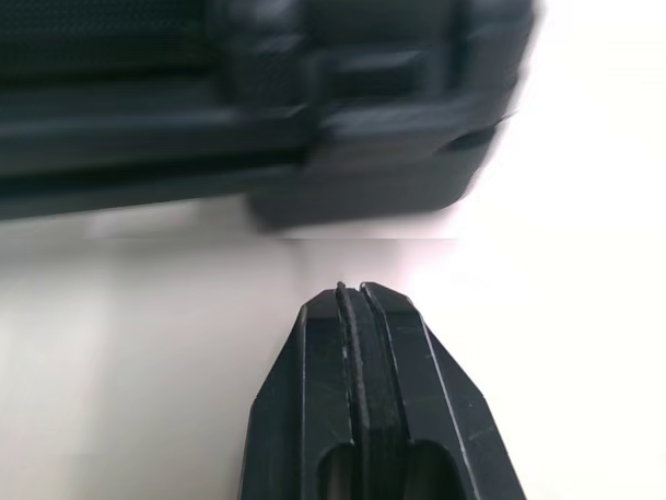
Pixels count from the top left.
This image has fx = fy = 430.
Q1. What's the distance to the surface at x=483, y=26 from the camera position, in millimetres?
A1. about 65 millimetres

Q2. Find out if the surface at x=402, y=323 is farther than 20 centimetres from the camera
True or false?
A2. false

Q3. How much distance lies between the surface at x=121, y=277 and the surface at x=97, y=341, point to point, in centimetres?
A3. about 1.6 centimetres

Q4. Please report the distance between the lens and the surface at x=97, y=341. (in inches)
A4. about 3.8 inches

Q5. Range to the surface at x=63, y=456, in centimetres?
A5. about 8.2 centimetres

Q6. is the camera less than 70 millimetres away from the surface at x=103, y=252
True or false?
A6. false

